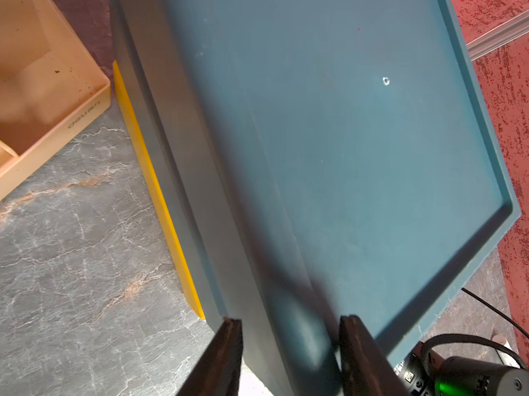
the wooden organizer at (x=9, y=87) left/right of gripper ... left
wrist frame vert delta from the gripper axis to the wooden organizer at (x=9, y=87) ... up by 4.8 cm
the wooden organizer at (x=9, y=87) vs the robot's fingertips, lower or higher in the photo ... higher
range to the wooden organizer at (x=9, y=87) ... 22.4 cm
